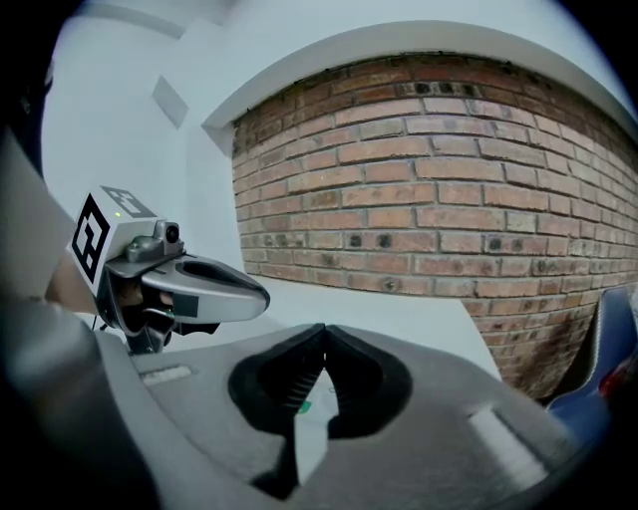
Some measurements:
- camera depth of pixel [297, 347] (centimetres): 7.8
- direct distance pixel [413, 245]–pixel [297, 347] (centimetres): 37.0
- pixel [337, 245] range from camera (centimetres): 43.5
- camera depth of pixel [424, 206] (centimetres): 31.5
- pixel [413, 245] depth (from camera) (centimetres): 34.7
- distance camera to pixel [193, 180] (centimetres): 44.0
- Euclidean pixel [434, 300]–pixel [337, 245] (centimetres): 31.0
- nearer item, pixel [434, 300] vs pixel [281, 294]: pixel [434, 300]
